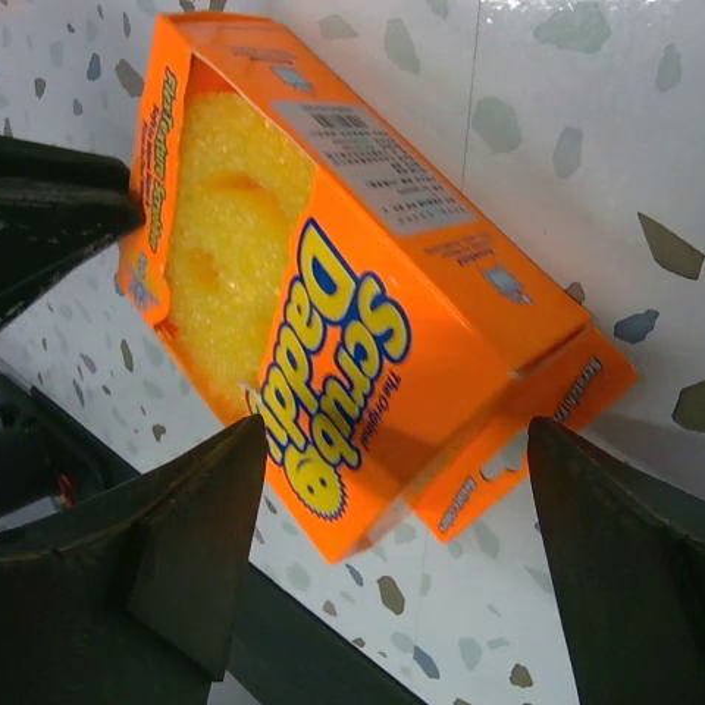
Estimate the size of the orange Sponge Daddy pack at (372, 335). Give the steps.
Actual span ≈ 15.6 cm
Edge pixels: (149, 75), (505, 491)
Span in the image = √((505 - 149)² + (491 - 75)²) = 548 px
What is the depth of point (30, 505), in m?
0.452
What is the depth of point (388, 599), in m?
0.243
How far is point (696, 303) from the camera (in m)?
0.127
